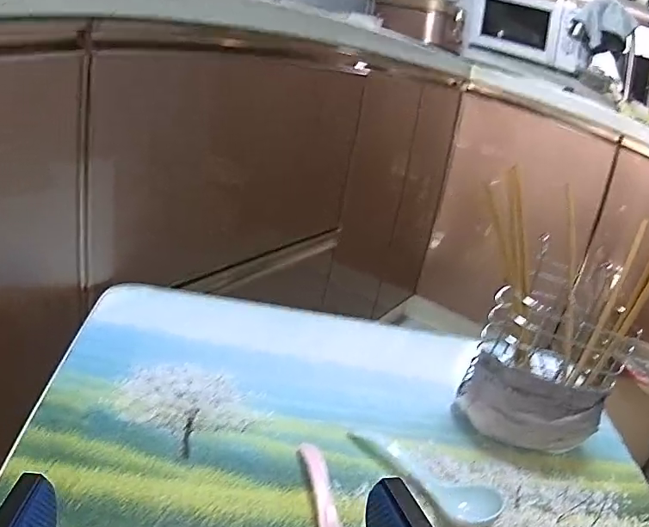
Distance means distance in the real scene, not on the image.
**Question:** Please compute the straight-line distance between the spot at (261,526) and the spot at (391,37).
**Answer:** 33.8 in

**Question:** Depth ordering question: the spot at (584,499) in front of the spot at (391,37) relative to the camera?
**Answer:** yes

**Question:** Next: the spot at (53,230) or the spot at (528,53), which is closer to the camera?
**Answer:** the spot at (53,230)

**Question:** Looking at this photo, would you say the spot at (241,320) is nearer to the camera than the spot at (261,526)?
**Answer:** no

**Question:** The spot at (528,53) and the spot at (139,225): distance?
**Answer:** 65.0 in

**Question:** Camera distance of the spot at (139,225)?
**Answer:** 23.0 in

**Question:** Not the pixel distance, the real one: how far is the spot at (241,320) from the spot at (53,230)?
**Answer:** 8.7 in

